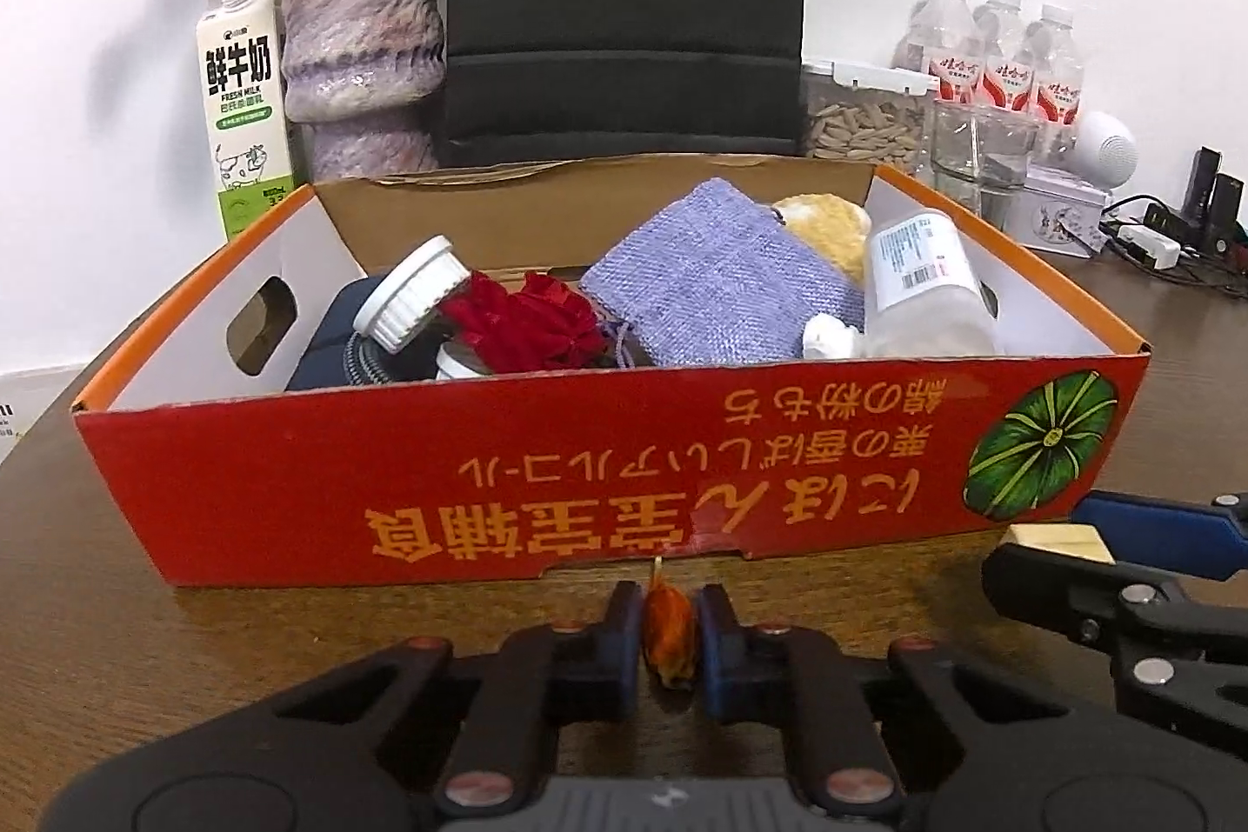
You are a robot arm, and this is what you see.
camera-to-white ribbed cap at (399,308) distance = 178 mm
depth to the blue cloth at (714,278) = 230 mm
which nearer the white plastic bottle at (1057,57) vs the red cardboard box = The red cardboard box
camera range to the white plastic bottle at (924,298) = 188 mm
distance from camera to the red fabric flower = 194 mm
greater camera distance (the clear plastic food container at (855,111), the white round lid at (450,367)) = The clear plastic food container
